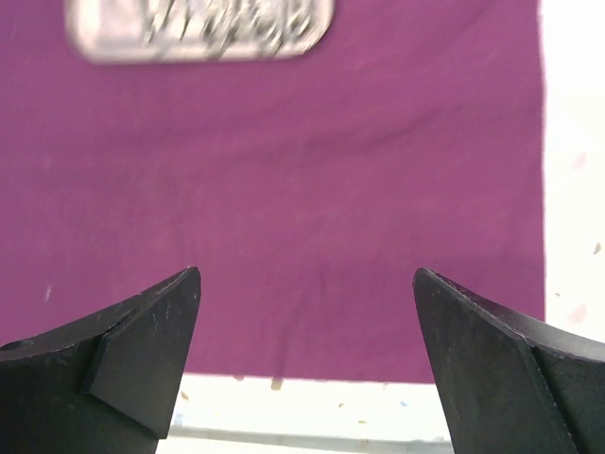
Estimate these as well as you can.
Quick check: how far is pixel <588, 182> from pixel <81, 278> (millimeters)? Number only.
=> 470
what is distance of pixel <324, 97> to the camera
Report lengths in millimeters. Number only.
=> 310
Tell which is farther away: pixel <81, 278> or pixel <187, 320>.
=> pixel <81, 278>
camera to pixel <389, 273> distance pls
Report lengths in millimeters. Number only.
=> 317
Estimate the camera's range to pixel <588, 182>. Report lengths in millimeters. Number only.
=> 277
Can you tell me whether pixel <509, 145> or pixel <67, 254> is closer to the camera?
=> pixel <509, 145>
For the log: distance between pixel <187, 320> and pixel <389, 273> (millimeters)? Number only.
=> 215
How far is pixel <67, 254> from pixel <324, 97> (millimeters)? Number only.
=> 308
